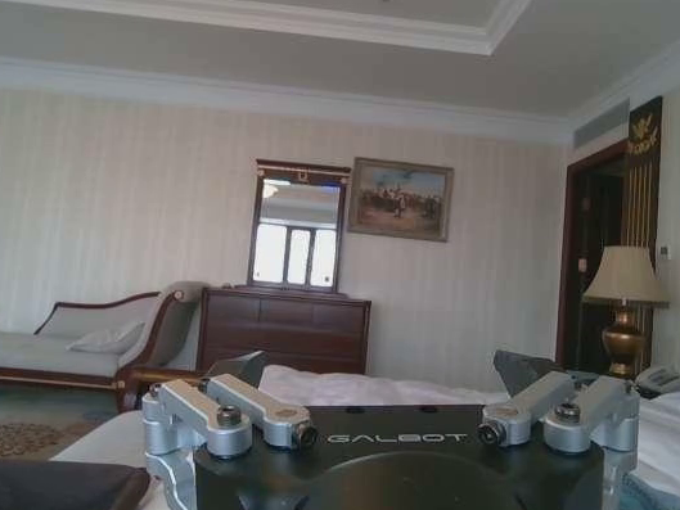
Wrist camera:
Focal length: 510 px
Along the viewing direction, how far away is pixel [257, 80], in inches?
154.1in
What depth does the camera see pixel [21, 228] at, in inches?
155.1in
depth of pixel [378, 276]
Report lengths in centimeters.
404.1cm
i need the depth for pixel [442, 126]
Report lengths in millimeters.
4121mm
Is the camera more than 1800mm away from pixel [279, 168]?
Yes
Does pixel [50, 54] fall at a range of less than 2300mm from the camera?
No
